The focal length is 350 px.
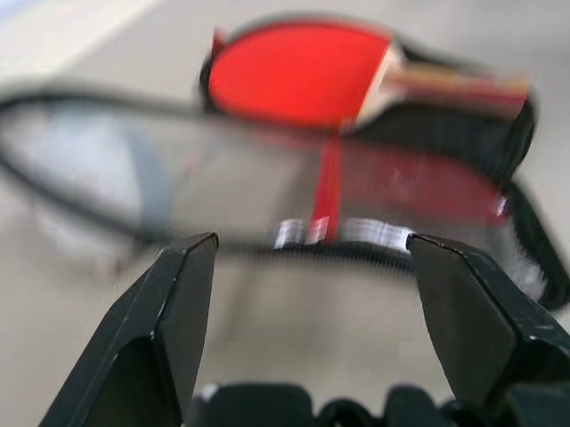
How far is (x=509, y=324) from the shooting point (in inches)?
2.41

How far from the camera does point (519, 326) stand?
0.197 feet

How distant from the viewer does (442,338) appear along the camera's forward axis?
8.2 centimetres

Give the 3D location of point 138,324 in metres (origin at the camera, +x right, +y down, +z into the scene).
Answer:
(-0.025, 0.019, 0.061)

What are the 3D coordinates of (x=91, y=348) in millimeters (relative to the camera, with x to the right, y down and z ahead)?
(-33, 22, 58)

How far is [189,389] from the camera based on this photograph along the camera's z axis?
2.78 inches

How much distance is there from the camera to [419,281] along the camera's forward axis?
97mm

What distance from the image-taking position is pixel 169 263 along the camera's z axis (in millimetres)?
74

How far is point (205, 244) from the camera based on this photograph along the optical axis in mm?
90

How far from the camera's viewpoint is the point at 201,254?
8.6 cm

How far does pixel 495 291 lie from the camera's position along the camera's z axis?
67 mm

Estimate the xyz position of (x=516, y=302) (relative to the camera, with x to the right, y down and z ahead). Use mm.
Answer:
(43, 16, 64)
